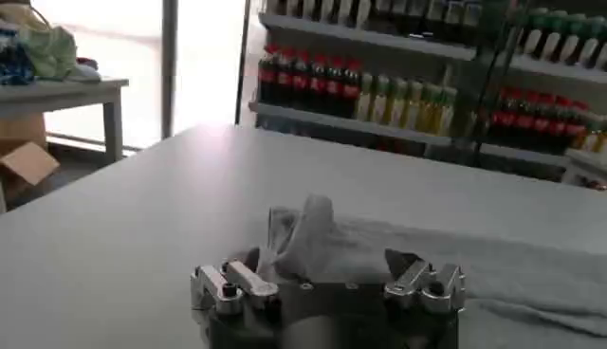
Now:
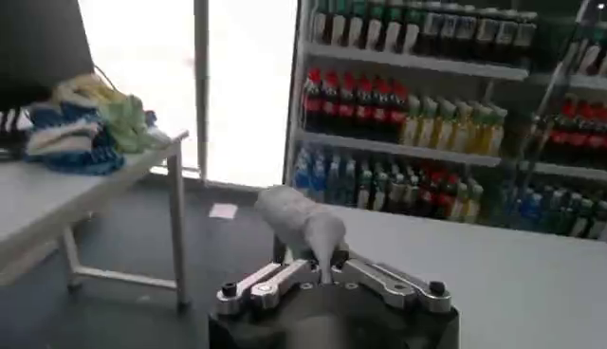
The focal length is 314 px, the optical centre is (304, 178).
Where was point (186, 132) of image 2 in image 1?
[126, 80]
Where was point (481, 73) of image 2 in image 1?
[429, 51]
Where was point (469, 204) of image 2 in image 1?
hidden
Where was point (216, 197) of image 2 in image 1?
hidden
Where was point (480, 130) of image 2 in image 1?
[431, 108]
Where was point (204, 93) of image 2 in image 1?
[170, 73]
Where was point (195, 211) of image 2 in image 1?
hidden
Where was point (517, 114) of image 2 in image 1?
[466, 93]
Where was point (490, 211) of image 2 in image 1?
hidden
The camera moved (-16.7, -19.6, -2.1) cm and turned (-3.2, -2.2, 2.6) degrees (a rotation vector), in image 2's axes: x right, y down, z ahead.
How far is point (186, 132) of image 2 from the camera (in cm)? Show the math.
Match in image 1: (126, 80)
Lens distortion: small
Without the rotation = (126, 80) rotated by (3.2, 2.2, -2.6) degrees = (134, 71)
Disparity in y = 71 - 132 = -61 px
Pixels from centre = 71 - 178 = -107 px
Depth = (focal length * move down - pixels from centre * move ahead) / disparity = (314 * (-19.6) - (-107) * (-2.1)) / (-61) = (-6154.4 - 224.7) / (-61) = -6379.1 / (-61) = 104.6 cm
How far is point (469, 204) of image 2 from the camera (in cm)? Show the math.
Match in image 1: hidden, so can't triangulate
Depth ~ 142.6 cm
